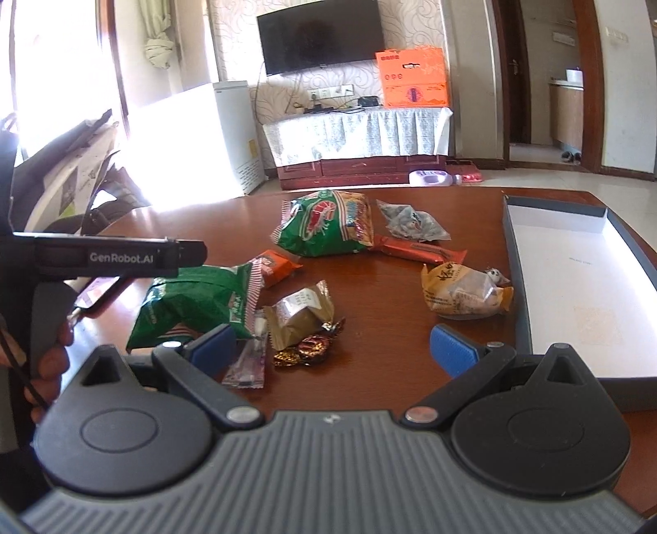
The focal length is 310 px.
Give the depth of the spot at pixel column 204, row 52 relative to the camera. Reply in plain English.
Seen from the camera, the spot at pixel column 204, row 52 lies at a depth of 2.1 m.
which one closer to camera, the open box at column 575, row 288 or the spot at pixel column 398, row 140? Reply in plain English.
Of the open box at column 575, row 288 and the spot at pixel column 398, row 140, the one in front from the camera's view is the open box at column 575, row 288.
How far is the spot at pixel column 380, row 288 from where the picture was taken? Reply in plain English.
From the viewpoint of this photo, the spot at pixel column 380, row 288 is 0.3 m away.
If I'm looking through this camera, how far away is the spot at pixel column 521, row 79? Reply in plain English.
Looking through the camera, the spot at pixel column 521, row 79 is about 2.6 m away.
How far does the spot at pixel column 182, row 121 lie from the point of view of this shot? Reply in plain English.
Looking through the camera, the spot at pixel column 182, row 121 is about 1.8 m away.
